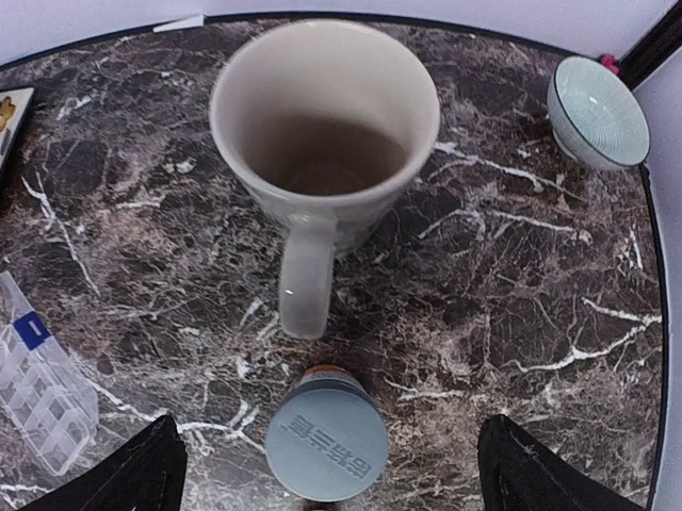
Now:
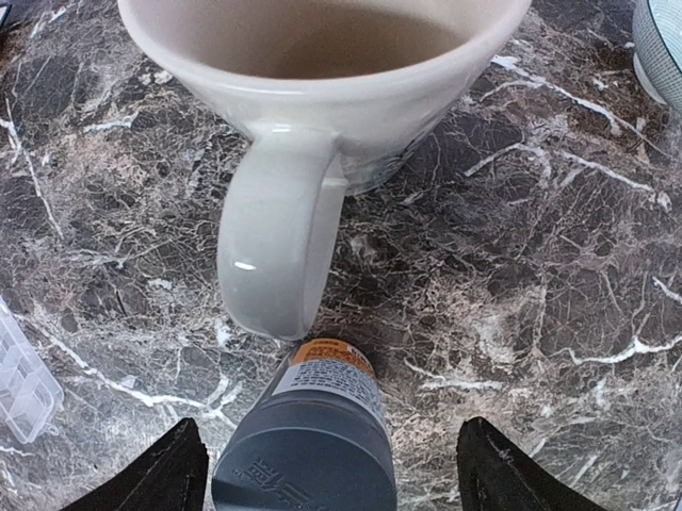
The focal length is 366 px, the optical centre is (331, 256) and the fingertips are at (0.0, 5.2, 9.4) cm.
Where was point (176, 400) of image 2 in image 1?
[203, 426]
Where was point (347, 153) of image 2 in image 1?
[338, 231]
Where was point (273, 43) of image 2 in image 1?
[279, 151]
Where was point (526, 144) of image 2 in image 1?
[465, 209]
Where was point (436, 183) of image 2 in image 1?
[397, 245]
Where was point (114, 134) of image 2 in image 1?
[145, 212]
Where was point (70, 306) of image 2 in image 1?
[107, 352]
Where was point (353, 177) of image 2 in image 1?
[339, 244]
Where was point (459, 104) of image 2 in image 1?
[412, 185]
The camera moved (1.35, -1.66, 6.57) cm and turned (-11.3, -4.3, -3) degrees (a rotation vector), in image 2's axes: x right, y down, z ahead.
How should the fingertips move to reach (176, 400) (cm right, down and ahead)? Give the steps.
In image 1: (203, 426)
Lens distortion: too large to triangulate
Depth by eye ≈ 19.3 cm
Right of the camera ≈ -9.2 cm
Down from the camera ≈ 8.6 cm
Offset = (right, down, depth) − fingertips = (-9.2, 8.6, 19.3) − (0.0, 5.2, 9.4) = (-9.2, 3.4, 9.9) cm
Between the fingers? no
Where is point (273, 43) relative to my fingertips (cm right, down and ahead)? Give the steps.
In image 1: (279, 151)
Lens distortion: too large to triangulate
Depth by eye ≈ 13.7 cm
Right of the camera ≈ -2.5 cm
Down from the camera ≈ -9.2 cm
Offset = (right, down, depth) − fingertips = (-2.5, -9.2, 13.7) − (0.0, 5.2, 9.4) = (-2.5, -14.4, 4.3) cm
Between the fingers? no
